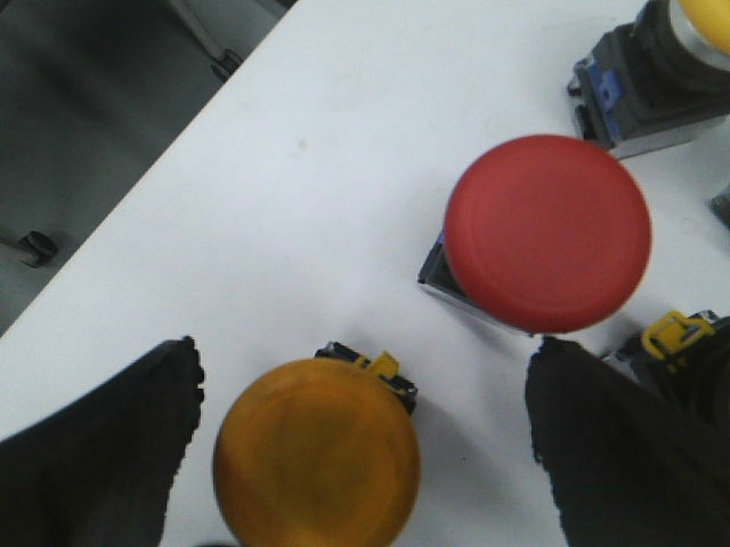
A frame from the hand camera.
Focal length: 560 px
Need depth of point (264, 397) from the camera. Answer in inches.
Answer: About 4.1in.
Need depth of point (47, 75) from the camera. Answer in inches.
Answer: About 39.8in.
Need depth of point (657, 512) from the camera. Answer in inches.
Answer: About 2.9in.
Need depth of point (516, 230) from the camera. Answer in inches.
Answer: About 4.1in.
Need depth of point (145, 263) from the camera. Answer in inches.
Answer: About 7.3in.
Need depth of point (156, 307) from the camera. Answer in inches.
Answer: About 7.2in.
